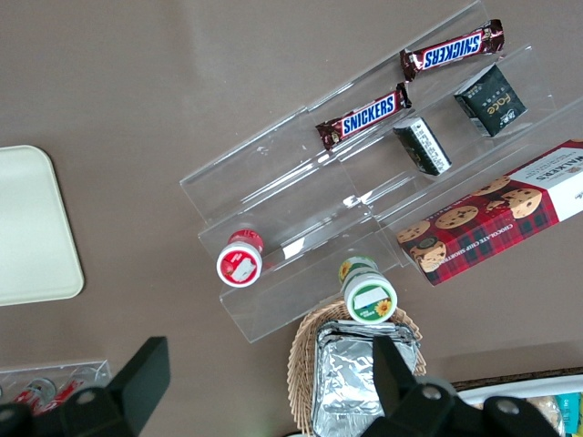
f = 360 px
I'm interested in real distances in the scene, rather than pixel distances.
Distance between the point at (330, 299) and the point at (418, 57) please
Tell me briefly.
Close to 37.2 cm.
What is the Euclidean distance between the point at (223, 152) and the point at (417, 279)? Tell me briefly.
Straight line: 37.8 cm.
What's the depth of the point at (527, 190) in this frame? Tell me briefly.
It's about 38.2 cm away.
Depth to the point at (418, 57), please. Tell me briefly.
About 48.5 cm from the camera.
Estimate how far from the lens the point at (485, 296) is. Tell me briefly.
Somewhere near 61.4 cm.
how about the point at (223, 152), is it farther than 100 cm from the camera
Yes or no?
No.
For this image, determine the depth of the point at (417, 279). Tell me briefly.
Maybe 60.5 cm.
